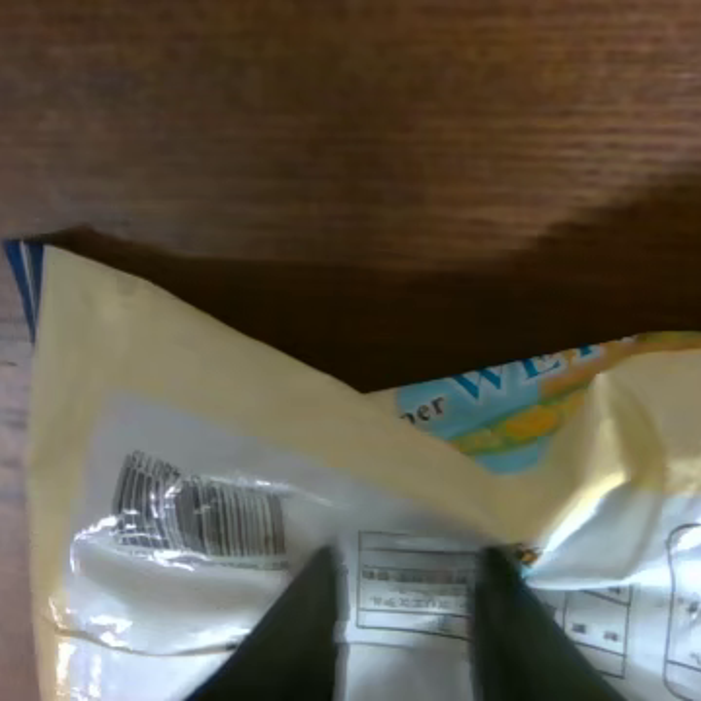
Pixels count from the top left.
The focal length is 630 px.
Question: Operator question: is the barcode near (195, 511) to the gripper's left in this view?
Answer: yep

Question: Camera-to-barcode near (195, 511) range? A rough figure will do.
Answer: 92 millimeters

